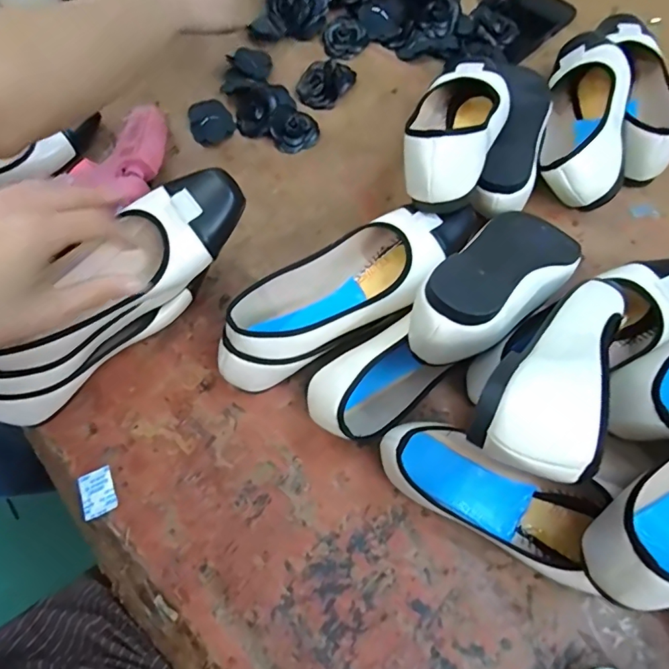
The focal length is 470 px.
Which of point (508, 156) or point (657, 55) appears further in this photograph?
point (657, 55)

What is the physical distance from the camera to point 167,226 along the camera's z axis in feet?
1.221

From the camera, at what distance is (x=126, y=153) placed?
0.514 m

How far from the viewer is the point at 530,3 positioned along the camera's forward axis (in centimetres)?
63.7

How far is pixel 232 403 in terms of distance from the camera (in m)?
0.453

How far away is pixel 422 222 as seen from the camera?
0.420m

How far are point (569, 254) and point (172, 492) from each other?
0.421 meters

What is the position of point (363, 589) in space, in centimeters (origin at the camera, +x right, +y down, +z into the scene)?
(2.4, 21.1, 38.7)

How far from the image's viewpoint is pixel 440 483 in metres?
0.407

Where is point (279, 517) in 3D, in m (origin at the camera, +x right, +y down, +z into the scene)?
(-0.048, 0.162, 0.412)

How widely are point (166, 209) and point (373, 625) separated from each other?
0.374 meters

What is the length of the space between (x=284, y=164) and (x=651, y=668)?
585 mm

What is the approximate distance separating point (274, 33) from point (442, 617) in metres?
0.698

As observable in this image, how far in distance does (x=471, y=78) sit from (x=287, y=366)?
1.202 ft

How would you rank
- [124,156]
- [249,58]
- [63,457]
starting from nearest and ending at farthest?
[63,457]
[124,156]
[249,58]

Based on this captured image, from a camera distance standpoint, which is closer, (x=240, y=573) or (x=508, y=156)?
(x=240, y=573)

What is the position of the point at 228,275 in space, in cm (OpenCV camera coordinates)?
(-11.5, -6.5, 50.8)

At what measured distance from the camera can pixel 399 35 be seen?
616 mm

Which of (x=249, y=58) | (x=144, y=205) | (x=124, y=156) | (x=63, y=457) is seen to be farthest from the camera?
(x=249, y=58)

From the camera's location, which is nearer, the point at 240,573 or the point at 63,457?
the point at 240,573

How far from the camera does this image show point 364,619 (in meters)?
0.379

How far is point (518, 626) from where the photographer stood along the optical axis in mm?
372

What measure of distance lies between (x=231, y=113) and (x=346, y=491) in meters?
0.478
